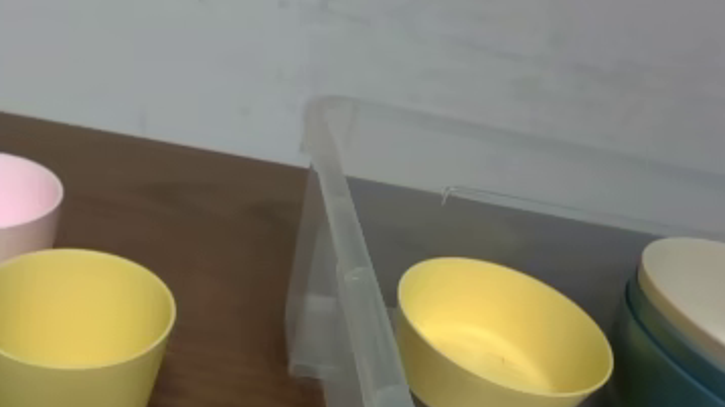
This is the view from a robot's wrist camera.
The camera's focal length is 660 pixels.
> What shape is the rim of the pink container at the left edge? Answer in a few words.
Round
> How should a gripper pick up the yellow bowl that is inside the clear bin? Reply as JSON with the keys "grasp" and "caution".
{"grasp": "pinch the rim with one finger inside the bowl and one outside", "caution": "avoid hitting the bin wall or the stacked bowls beside it"}
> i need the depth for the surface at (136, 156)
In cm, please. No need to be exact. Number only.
55
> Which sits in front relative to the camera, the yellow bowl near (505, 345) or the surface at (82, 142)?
yellow bowl near (505, 345)
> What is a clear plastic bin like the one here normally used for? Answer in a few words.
Storing or carrying things
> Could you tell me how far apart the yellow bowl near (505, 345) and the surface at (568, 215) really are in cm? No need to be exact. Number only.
9
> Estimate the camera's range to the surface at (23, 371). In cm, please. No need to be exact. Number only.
21
